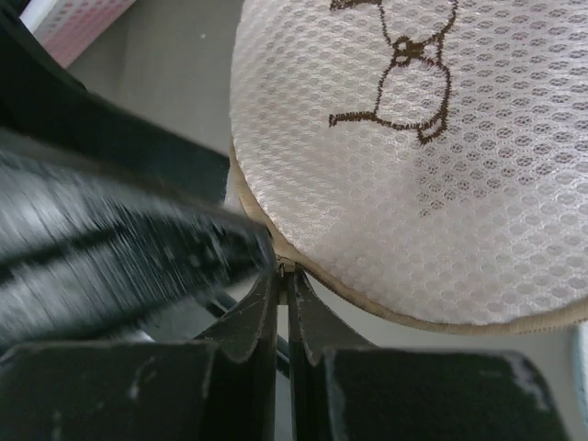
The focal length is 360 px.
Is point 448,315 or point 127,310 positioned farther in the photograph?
point 448,315

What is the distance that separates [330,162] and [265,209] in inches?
1.18

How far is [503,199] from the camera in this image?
98 mm

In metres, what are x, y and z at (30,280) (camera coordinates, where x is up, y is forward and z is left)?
(-0.012, 0.073, 0.054)

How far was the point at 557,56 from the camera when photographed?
94 millimetres

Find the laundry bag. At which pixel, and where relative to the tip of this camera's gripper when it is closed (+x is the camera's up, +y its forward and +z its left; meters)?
(412, 165), offset (0.038, -0.039, -0.040)

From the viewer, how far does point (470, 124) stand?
0.333 ft

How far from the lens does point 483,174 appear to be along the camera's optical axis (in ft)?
0.329

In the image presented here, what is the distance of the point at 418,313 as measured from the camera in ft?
0.358

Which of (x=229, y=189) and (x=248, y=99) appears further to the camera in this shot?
(x=229, y=189)

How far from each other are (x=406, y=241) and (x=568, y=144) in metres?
0.048

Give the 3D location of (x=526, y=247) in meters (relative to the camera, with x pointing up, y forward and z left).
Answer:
(-0.006, 0.095, -0.062)

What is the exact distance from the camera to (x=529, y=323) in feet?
0.314

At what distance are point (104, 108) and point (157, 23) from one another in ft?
0.783

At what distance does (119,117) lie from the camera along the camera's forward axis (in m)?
0.141

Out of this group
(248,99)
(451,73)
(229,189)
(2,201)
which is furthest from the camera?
(229,189)

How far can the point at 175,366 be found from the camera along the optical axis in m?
0.033

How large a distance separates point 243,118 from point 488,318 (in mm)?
106
